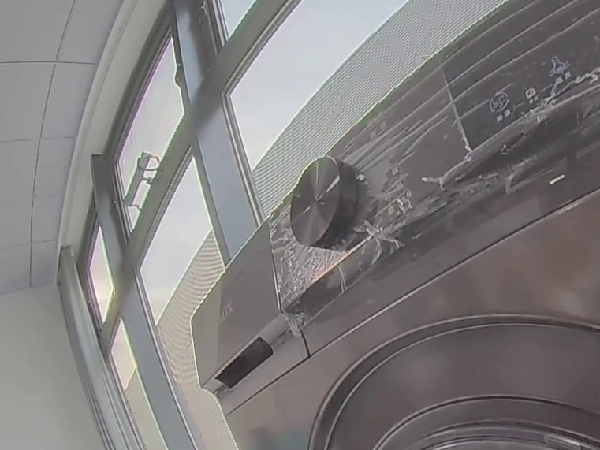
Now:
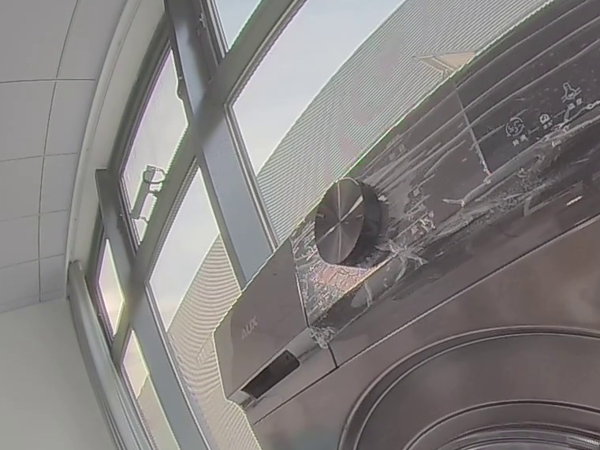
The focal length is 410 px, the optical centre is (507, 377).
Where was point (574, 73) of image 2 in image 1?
[563, 47]
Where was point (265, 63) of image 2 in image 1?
[264, 53]
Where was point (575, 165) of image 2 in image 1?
[560, 143]
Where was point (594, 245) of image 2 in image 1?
[578, 229]
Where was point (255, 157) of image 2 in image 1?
[252, 150]
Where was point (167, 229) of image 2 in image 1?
[159, 218]
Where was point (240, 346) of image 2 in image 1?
[216, 332]
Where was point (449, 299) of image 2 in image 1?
[424, 284]
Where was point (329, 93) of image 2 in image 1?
[326, 85]
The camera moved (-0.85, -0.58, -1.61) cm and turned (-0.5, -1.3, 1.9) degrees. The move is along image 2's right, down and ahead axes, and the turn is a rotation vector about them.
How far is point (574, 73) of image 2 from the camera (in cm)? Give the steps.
Same point in image 1: (563, 47)
Lens distortion: too large to triangulate
Depth by eye ≈ 17.7 cm
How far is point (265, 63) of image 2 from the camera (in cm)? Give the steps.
Same point in image 1: (264, 53)
Lens distortion: too large to triangulate
Depth by eye ≈ 116.2 cm
